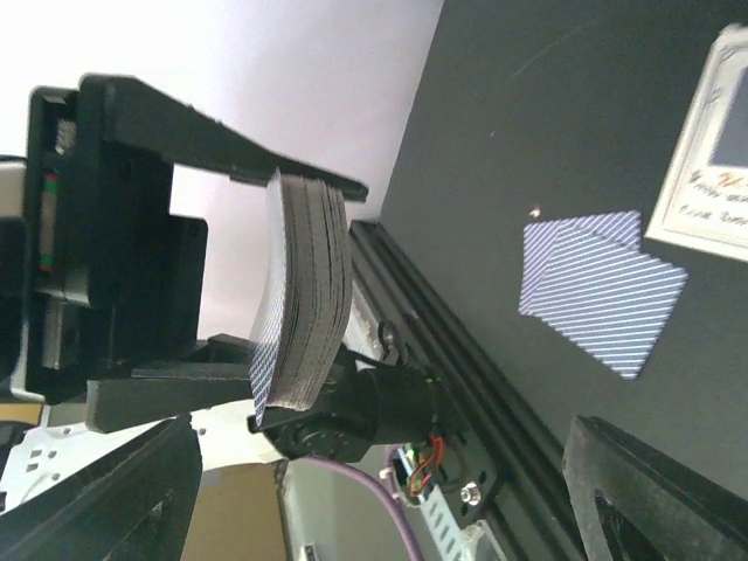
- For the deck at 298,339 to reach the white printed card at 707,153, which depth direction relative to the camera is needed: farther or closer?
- Farther.
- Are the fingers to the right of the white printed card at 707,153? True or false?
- False.
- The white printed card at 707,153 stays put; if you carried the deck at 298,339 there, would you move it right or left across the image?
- Right.
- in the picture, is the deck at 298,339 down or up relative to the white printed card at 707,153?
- Down.
